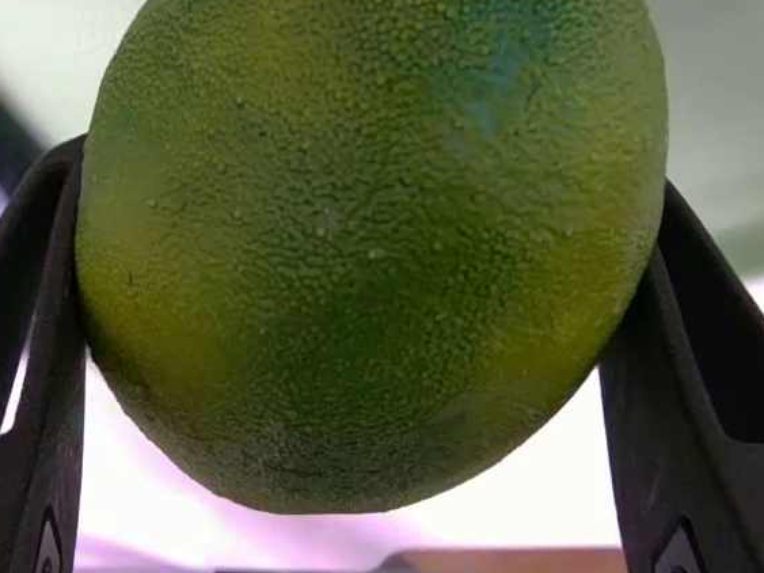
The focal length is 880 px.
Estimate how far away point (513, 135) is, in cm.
7.8
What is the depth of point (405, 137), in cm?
7.8
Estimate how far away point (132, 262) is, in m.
0.090
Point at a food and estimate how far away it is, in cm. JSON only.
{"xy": [376, 150], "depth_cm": 7.8}
